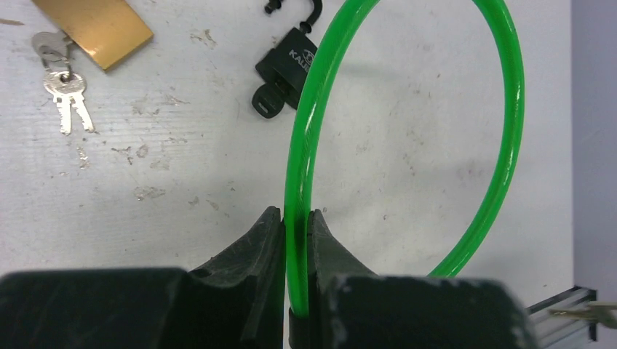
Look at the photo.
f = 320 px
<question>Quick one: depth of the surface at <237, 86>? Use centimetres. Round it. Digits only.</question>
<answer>27</answer>
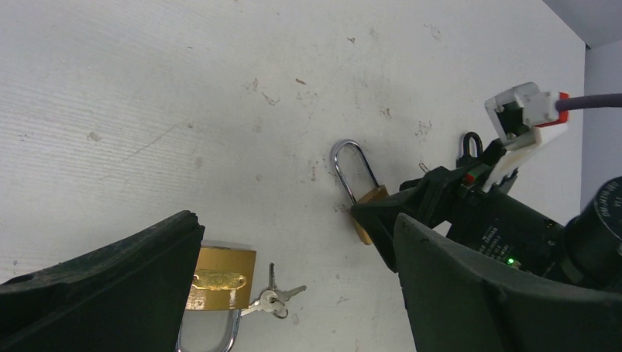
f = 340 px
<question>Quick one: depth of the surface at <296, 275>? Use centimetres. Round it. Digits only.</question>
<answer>33</answer>
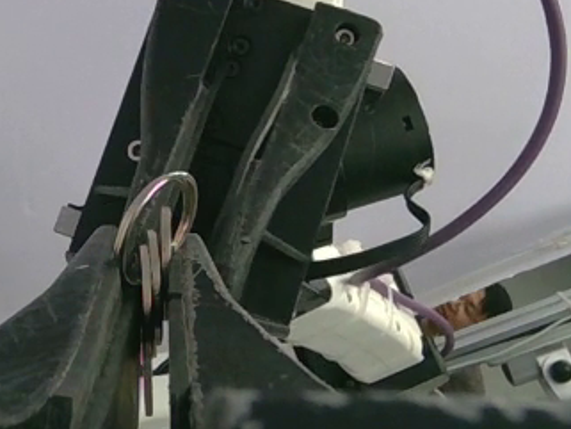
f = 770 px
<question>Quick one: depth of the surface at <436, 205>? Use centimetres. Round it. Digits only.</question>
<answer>94</answer>
